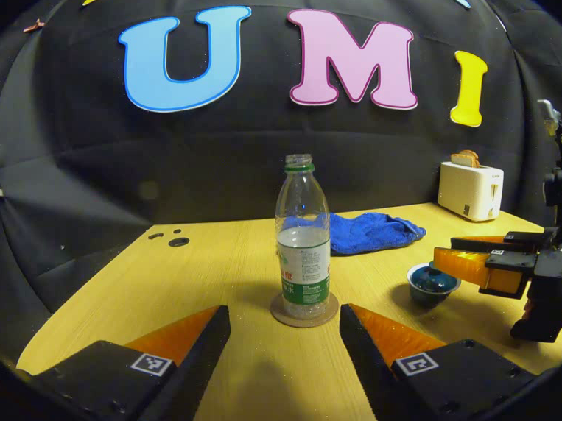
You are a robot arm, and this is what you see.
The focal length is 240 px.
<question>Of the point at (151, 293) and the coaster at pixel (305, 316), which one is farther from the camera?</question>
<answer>the point at (151, 293)</answer>
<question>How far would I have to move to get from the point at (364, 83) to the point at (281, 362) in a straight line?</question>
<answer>63.5 cm</answer>
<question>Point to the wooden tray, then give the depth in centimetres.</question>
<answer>not visible</answer>
